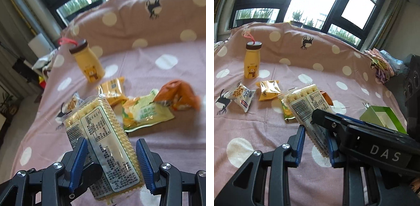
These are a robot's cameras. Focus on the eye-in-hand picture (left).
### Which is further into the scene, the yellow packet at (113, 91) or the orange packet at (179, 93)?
The yellow packet

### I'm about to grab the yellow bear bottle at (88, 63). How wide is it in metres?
About 0.064 m

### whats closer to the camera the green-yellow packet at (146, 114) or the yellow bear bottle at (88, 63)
The green-yellow packet

